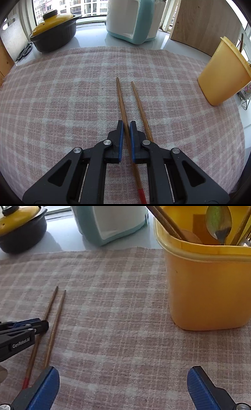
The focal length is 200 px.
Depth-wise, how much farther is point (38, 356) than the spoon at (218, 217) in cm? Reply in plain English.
About 7.9 centimetres further away.
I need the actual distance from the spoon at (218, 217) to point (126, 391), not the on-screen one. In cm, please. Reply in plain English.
That's roughly 22.5 centimetres.
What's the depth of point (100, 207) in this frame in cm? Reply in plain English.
It's roughly 33.3 centimetres from the lens.
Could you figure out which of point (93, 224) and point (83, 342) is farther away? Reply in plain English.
Point (93, 224) is the more distant one.
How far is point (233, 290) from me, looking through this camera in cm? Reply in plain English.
Point (233, 290) sits about 17.3 centimetres away.
